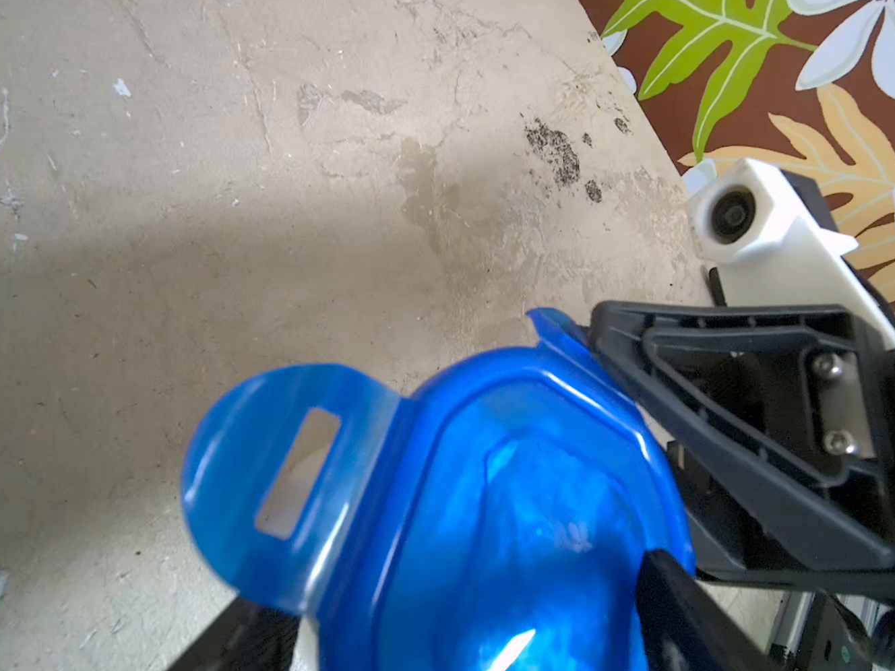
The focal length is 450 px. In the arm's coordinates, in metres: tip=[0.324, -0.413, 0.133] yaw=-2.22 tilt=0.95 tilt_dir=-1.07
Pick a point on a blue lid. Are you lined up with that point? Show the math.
Blue lid: at (494, 499)
Where the gripper would land if lowered vertically: (475, 578)
Gap right in the image ~ -0.006 m (as if seen from straight overhead; perspective puts the point's pixel right of the landing spot)
Gap up in the image ~ 0.014 m
Image right, in the arm's axes = (cos(yaw), sin(yaw)) = (cos(-2.22), sin(-2.22)) = (-0.605, -0.797)
Image up, in the arm's axes = (-sin(yaw), cos(yaw)) = (0.797, -0.605)
Move = gap right * image right + gap up * image up = -0.006 * (-0.605, -0.797) + 0.014 * (0.797, -0.605) = (0.015, -0.004) m
Target = tip + move = (0.324, -0.413) + (0.015, -0.004) = (0.339, -0.417) m
Length of the move = sqrt(0.015**2 + (-0.004)**2) = 0.016 m
Lined up (within 0.02 m)? 0.016 < 0.02, so yes
